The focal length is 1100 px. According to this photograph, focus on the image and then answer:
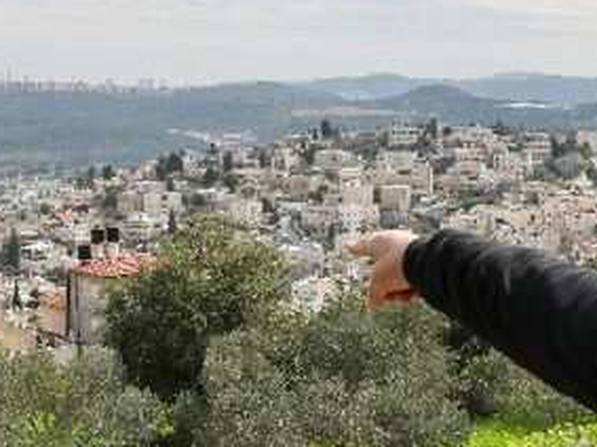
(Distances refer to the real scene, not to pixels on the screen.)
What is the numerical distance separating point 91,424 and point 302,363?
4.53 m

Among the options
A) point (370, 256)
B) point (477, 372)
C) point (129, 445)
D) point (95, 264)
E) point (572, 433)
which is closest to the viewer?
point (370, 256)

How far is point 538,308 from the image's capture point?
2067mm

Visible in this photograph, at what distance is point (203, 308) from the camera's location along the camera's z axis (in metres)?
28.2

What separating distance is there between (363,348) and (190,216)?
29.6 ft

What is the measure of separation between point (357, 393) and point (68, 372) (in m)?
8.85

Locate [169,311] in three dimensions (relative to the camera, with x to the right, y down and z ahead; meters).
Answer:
(-3.32, 2.28, 28.21)

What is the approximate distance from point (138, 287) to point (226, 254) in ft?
8.20

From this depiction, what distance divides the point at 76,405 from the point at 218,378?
16.8 ft

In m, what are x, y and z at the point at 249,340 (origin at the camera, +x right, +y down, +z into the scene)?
(-1.03, 2.51, 23.18)

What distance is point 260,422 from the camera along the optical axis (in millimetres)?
17710

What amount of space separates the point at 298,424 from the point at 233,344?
4.36 meters

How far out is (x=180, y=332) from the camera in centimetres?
2794

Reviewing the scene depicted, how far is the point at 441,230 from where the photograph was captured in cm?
238

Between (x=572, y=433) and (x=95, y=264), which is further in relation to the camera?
(x=95, y=264)

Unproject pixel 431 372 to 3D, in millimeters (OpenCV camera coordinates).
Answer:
(2577, 2899, 21071)

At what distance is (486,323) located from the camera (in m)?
2.18

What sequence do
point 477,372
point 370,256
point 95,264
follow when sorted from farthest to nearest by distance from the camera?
point 95,264
point 477,372
point 370,256

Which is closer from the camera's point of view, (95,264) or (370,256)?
(370,256)

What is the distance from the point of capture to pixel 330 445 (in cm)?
1986

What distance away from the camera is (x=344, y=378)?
22152 mm

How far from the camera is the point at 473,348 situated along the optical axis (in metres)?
26.8

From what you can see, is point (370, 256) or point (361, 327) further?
point (361, 327)
